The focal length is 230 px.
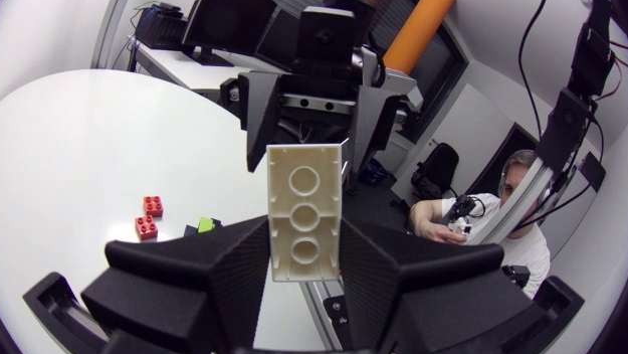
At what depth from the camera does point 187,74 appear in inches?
32.92

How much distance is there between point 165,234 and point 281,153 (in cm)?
32.5

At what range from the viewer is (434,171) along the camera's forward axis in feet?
8.603

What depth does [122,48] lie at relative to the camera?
0.788 m

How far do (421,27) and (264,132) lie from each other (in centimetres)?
247.1

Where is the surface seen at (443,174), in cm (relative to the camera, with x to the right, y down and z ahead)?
(169.4, -0.3, 264.1)

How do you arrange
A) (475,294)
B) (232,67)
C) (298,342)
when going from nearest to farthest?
(475,294) → (298,342) → (232,67)

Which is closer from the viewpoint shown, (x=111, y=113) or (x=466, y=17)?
(x=111, y=113)

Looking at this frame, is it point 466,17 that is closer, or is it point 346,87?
point 346,87

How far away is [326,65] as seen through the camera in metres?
0.161

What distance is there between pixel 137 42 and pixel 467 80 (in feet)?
13.864

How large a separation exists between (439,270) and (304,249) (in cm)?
6.9

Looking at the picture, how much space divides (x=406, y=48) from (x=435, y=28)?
1.572 ft

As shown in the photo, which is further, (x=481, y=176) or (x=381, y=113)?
(x=481, y=176)

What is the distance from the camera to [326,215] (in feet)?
0.328

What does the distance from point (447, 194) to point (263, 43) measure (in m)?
2.885

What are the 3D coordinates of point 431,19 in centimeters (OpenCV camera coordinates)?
(125.2, -158.0, 170.9)

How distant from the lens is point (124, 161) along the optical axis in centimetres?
34.3

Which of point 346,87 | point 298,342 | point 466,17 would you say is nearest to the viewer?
point 346,87

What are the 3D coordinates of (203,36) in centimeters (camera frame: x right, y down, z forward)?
(-55.9, -70.3, 89.8)

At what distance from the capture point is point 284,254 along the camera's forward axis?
0.331ft

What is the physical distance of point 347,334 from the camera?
28.6cm

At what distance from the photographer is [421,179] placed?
262.6cm
